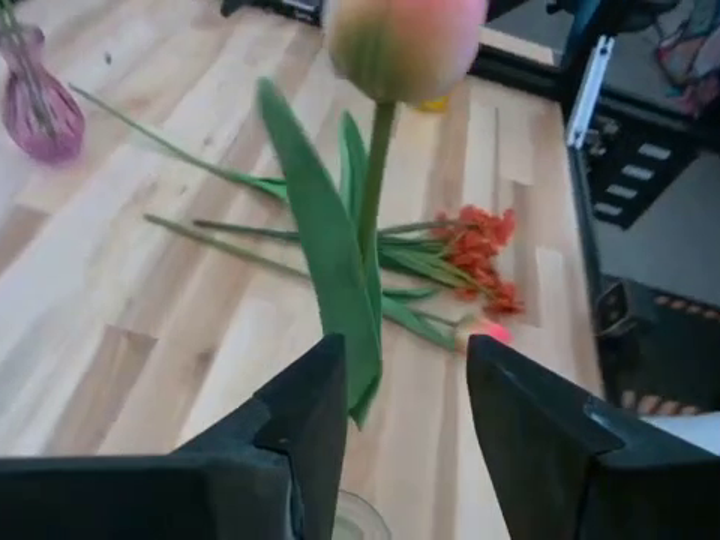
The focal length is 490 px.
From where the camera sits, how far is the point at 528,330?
44.6 cm

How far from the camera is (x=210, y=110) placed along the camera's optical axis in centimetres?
54.5

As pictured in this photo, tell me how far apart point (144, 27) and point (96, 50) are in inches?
3.10

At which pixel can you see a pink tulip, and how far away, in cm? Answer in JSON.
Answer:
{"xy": [404, 42], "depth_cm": 8.6}

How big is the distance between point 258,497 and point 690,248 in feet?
8.074

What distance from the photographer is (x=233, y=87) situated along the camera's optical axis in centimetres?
58.0

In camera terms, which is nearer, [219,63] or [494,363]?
[494,363]

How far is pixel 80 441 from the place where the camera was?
0.309m

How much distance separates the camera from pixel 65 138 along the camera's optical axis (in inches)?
17.00

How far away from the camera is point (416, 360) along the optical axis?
1.314ft

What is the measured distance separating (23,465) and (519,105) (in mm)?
761

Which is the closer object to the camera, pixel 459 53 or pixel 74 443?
pixel 459 53

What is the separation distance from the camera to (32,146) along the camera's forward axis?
424mm

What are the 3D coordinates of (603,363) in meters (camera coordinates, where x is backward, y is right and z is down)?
(-0.436, 0.221, 0.085)

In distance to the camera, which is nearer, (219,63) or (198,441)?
(198,441)

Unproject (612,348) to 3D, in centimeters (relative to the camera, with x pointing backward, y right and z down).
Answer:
(-43.7, 23.0, 7.2)

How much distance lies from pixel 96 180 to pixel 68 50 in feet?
0.734

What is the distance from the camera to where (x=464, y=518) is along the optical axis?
33.1 centimetres
